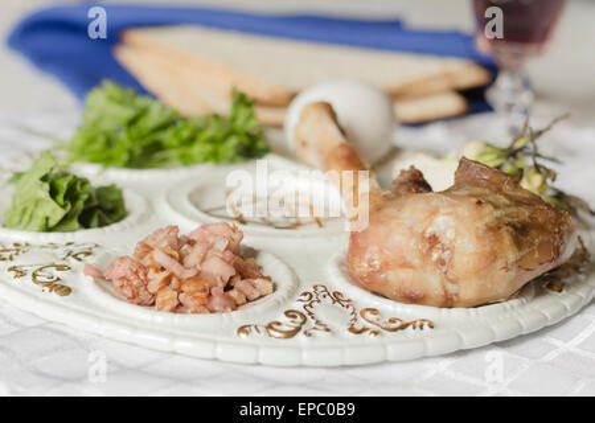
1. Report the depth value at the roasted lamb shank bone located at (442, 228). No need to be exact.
approx. 0.55 meters
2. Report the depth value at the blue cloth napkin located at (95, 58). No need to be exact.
approx. 0.96 meters
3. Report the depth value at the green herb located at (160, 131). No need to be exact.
approx. 0.77 meters
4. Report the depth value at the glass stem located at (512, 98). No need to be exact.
approx. 0.87 meters
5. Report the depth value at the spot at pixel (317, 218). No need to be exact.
approx. 0.67 meters
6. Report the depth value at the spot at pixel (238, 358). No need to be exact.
approx. 0.53 meters
